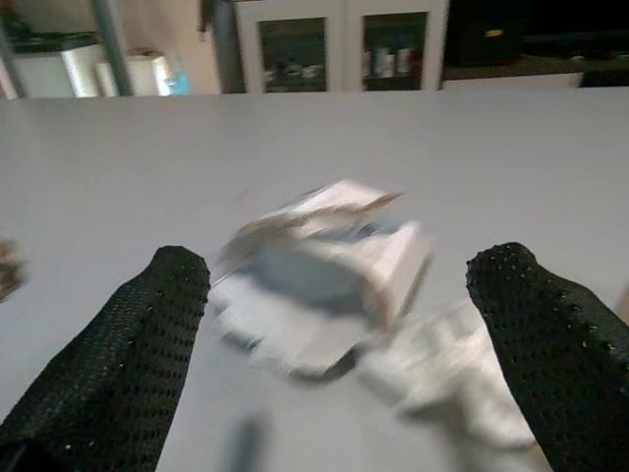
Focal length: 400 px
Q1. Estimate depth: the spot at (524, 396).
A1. Somewhere near 8.1 centimetres.

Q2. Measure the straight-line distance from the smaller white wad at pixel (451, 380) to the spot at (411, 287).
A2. Around 6.6 centimetres.

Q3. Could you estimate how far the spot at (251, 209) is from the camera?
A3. It's roughly 32.7 centimetres from the lens.

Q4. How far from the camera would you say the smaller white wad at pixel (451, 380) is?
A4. 17.5 centimetres from the camera.

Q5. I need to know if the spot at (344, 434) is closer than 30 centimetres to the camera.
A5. Yes

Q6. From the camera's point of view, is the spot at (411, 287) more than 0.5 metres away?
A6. No

